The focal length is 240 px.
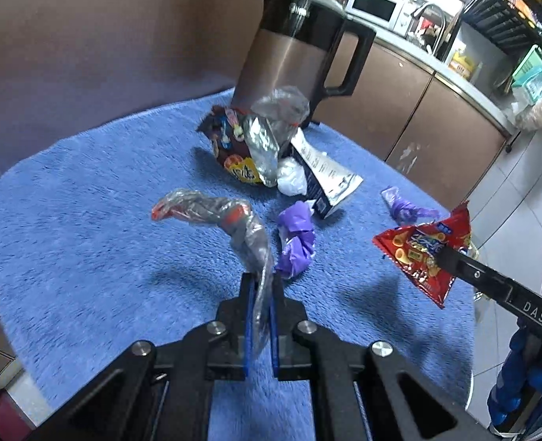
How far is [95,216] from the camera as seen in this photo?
0.182 meters

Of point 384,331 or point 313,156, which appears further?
point 313,156

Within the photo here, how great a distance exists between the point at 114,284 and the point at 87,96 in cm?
26.6

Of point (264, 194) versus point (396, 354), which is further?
point (264, 194)

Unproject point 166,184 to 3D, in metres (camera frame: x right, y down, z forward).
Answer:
(-0.111, -0.038, 0.239)

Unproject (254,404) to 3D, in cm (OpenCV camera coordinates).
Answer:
(-1.0, 12.4, 12.9)

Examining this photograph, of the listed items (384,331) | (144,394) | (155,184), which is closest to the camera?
(144,394)

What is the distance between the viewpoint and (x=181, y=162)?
270mm

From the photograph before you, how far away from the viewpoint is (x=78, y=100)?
217 mm

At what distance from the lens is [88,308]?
5.16 inches

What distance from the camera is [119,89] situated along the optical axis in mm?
270

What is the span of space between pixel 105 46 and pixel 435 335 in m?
0.540

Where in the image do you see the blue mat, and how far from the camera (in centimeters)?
[68, 227], 16.3 centimeters

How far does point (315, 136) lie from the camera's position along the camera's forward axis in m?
0.434

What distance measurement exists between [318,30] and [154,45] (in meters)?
0.254

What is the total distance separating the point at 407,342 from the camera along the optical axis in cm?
19.2

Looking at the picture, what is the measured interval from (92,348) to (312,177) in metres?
0.260

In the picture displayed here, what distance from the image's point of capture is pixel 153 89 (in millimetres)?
328
